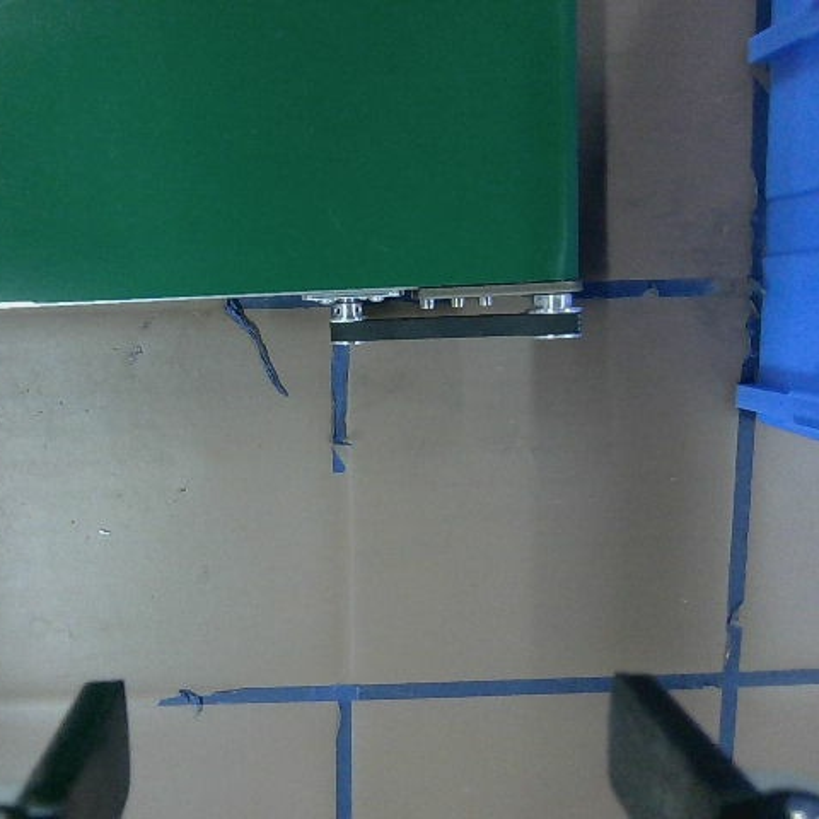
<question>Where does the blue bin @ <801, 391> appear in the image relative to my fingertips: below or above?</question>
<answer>above</answer>
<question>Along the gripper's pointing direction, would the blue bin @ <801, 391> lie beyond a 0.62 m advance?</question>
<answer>no</answer>
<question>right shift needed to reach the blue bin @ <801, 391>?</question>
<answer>yes</answer>
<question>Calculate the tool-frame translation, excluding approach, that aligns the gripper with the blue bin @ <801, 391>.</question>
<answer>right: 0.242 m and up: 0.045 m</answer>
